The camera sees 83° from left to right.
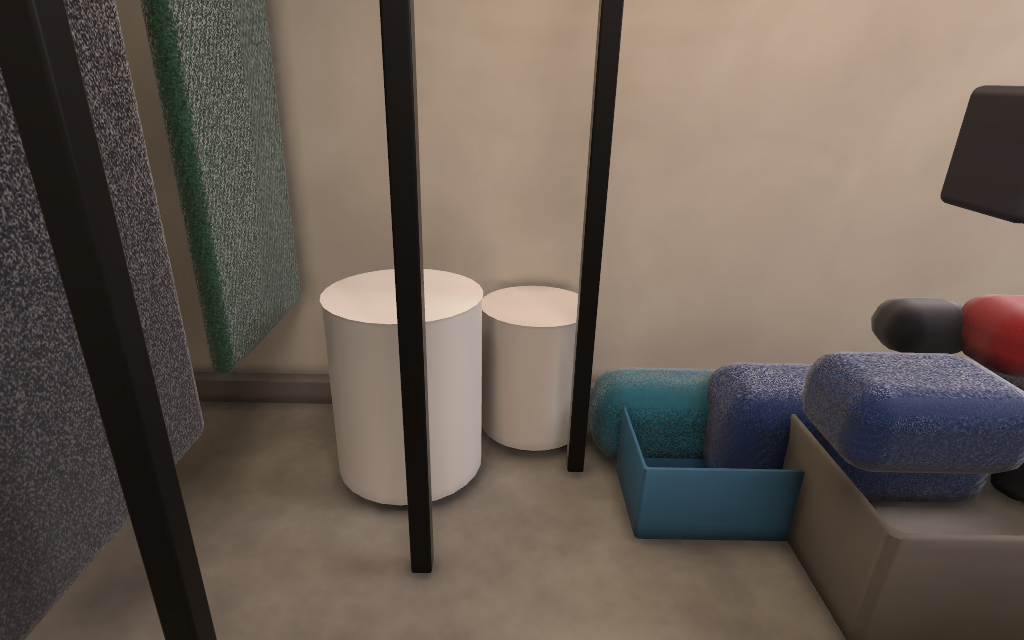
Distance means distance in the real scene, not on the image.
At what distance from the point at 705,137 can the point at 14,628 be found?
1542mm

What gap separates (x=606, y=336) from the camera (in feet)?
5.460

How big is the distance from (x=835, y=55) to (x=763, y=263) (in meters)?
0.521

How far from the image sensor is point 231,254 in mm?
1179

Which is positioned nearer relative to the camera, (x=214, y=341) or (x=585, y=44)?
(x=214, y=341)

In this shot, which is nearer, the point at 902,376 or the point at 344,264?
the point at 902,376

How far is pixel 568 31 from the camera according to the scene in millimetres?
1363

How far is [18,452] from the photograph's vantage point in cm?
66.4

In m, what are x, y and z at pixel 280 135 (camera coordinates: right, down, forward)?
(-0.564, -0.449, 1.420)

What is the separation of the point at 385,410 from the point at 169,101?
0.671m

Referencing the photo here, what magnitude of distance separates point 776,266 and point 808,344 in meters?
0.269

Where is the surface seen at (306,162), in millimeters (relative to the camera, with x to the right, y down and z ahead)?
(-520, -398, 1476)

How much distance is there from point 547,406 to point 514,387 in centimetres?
9.4

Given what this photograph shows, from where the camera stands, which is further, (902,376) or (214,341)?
(214,341)

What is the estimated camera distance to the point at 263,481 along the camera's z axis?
53.66 inches

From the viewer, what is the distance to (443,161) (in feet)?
4.842

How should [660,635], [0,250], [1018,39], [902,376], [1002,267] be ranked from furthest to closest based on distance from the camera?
1. [1002,267]
2. [1018,39]
3. [660,635]
4. [902,376]
5. [0,250]

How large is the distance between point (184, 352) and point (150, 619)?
18.50 inches

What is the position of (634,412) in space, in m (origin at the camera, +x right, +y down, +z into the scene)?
(0.286, 0.216, 1.364)

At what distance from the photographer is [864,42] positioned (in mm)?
1374

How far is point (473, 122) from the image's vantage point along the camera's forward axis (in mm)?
1440

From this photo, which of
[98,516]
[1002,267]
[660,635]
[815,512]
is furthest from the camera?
[1002,267]

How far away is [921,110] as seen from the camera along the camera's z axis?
4.701ft
